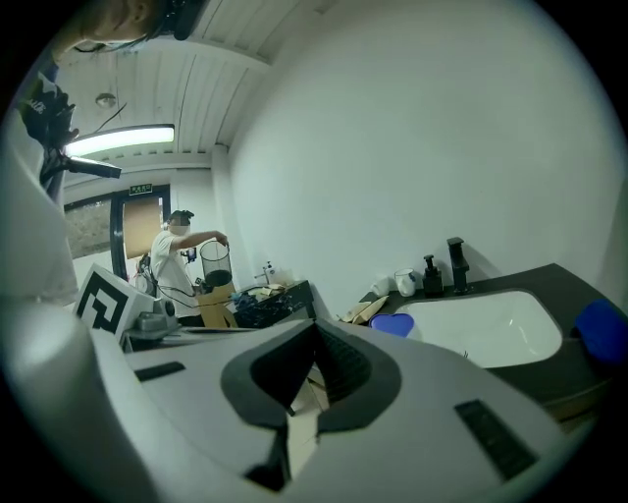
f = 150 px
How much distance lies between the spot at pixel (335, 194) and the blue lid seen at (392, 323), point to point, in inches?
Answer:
23.8
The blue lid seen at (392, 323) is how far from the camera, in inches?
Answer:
12.3
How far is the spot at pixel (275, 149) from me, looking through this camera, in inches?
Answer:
37.9
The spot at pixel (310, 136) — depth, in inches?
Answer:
28.5
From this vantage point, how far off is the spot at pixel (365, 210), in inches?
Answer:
24.2
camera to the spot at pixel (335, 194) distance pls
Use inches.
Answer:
27.7
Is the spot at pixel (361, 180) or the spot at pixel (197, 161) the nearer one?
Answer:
spot at pixel (361, 180)
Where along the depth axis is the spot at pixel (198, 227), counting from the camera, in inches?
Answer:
65.2
